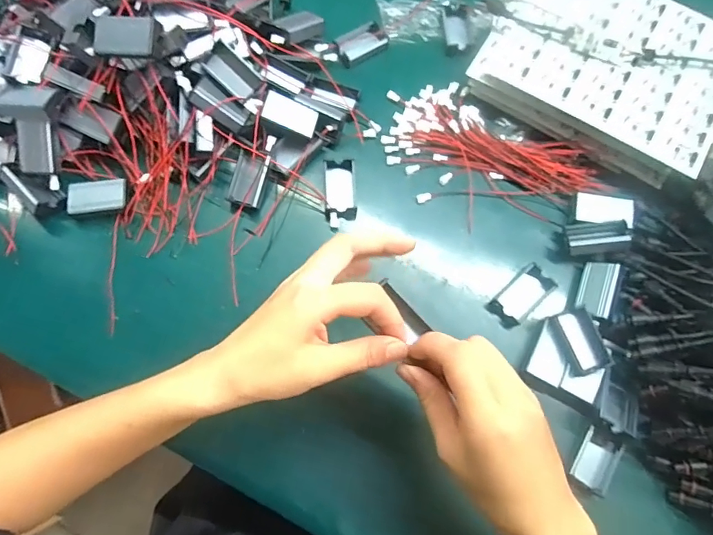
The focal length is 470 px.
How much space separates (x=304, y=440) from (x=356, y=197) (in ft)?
0.723

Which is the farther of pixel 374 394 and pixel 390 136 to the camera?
pixel 390 136

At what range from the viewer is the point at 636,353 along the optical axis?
37.6cm

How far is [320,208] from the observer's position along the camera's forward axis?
0.438 metres

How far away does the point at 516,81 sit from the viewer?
43.1cm

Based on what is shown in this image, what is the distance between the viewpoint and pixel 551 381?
1.309 feet

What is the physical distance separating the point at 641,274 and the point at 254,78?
0.379 m

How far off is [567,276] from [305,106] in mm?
292

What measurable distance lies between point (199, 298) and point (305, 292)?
16.7cm

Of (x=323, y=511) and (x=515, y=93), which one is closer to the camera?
(x=323, y=511)

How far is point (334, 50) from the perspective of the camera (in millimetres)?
472

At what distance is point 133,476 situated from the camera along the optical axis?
3.537 ft

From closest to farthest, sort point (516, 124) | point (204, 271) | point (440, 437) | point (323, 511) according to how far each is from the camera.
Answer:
point (440, 437) < point (323, 511) < point (204, 271) < point (516, 124)

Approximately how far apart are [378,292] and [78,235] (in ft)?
0.975

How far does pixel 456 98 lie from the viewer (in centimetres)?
46.4

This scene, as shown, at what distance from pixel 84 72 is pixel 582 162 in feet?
1.477

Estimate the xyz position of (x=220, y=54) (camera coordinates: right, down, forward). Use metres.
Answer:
(-0.121, -0.188, 0.403)

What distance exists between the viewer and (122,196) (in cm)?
41.7

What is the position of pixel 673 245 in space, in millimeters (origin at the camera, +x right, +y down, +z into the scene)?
(287, -21, 429)

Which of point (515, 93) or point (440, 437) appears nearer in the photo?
point (440, 437)

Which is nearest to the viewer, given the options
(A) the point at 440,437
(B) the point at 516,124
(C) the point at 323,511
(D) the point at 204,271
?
(A) the point at 440,437

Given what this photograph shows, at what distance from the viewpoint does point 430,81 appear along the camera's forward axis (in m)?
0.473

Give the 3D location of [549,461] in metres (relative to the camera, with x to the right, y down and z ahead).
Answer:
(0.109, 0.109, 0.276)
